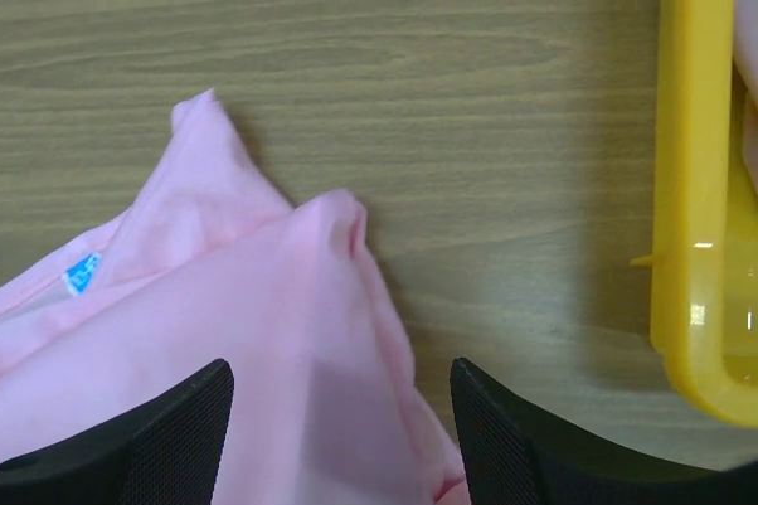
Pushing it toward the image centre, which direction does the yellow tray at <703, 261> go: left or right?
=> left
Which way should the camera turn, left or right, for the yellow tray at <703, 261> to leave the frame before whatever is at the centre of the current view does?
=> left
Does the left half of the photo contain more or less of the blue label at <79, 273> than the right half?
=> more
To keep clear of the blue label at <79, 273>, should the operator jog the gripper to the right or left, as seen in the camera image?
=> right
